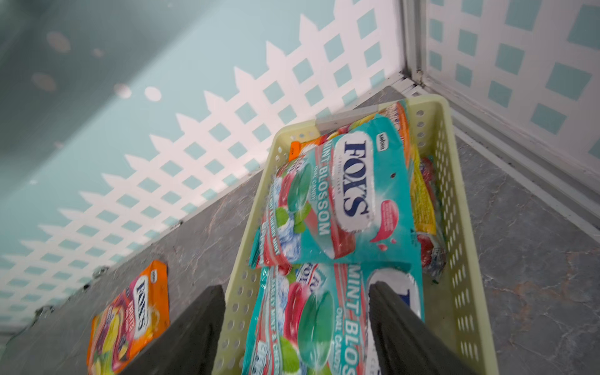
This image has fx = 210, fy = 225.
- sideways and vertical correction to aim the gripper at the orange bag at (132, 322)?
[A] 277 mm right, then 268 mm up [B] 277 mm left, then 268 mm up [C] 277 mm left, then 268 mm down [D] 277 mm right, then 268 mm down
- C
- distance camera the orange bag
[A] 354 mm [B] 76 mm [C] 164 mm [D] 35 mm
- A
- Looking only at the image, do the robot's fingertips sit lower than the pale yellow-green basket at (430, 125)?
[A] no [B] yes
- B
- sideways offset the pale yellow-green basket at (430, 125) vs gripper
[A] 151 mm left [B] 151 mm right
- B
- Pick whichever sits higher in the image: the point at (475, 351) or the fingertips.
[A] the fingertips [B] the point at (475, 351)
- A
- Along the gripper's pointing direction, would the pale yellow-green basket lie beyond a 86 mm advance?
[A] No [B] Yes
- B
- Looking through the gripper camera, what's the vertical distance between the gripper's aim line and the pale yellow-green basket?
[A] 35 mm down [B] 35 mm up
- B
